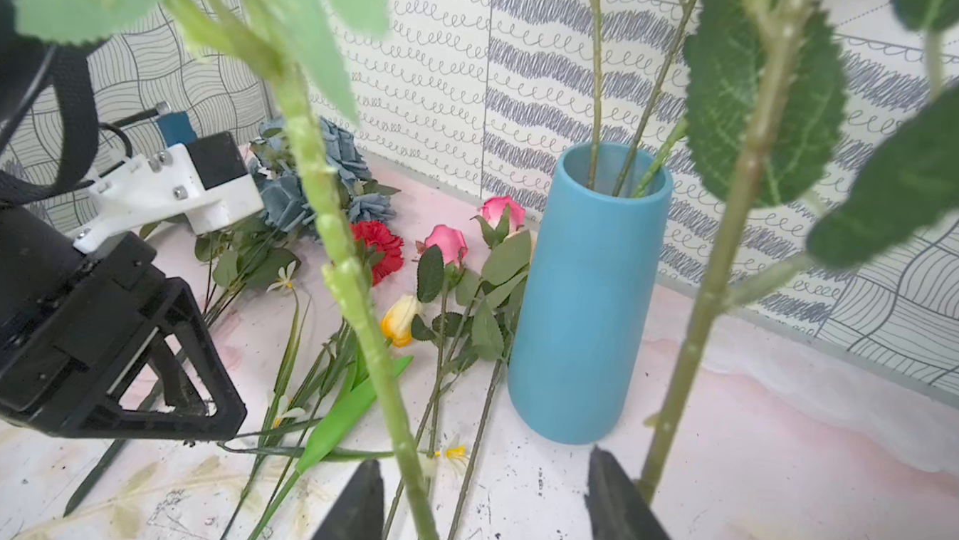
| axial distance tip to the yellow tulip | 27.7 centimetres |
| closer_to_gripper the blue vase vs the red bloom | The blue vase |
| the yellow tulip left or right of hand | Left |
